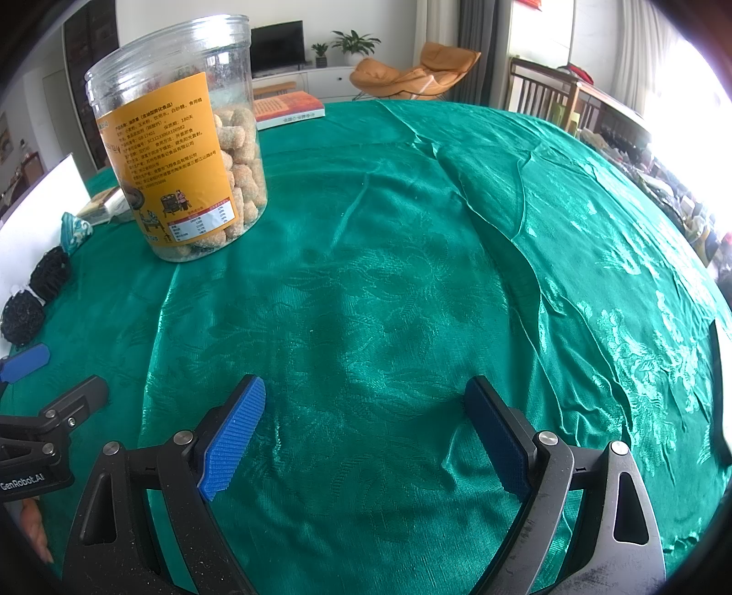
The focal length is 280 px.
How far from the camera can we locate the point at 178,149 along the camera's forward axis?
4.35 inches

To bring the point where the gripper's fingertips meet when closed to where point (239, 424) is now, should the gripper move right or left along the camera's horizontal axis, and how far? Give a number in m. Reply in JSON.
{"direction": "left", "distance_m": 0.044}

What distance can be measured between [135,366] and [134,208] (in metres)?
0.099

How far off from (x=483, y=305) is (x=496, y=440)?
0.265 feet

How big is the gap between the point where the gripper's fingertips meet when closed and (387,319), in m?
0.032

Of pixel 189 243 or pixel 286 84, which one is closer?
pixel 189 243

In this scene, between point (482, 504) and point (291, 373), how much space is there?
0.100m

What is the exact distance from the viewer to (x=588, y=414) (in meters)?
0.100

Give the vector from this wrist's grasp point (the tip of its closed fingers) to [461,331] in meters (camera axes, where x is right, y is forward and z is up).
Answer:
(0.047, 0.004, 0.023)

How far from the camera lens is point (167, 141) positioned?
0.339 feet

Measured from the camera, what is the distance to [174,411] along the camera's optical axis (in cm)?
10.7

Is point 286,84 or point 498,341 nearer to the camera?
point 498,341

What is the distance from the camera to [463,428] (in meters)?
0.105

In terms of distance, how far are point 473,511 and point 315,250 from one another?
16.1cm

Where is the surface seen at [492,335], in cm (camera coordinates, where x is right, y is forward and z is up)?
(6.5, 13.1, -1.6)

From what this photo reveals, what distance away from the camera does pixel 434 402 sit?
112mm

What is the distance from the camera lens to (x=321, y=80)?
76.84 inches

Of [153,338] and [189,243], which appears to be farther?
[189,243]

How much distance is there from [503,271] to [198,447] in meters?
0.173

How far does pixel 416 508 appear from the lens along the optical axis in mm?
85

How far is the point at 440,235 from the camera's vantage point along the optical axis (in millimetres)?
178

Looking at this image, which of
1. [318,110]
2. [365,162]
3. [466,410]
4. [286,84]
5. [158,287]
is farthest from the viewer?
[286,84]

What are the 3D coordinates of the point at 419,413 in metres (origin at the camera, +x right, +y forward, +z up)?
(0.023, 0.110, -0.046)

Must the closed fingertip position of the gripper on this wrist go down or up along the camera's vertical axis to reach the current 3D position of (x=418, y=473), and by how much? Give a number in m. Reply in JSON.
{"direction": "down", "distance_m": 0.029}

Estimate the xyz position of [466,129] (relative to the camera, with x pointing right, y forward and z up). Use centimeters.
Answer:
(14.8, 33.1, 25.0)

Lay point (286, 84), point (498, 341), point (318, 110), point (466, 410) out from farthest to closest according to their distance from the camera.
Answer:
point (286, 84) > point (318, 110) > point (498, 341) > point (466, 410)

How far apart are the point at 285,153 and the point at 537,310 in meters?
0.279
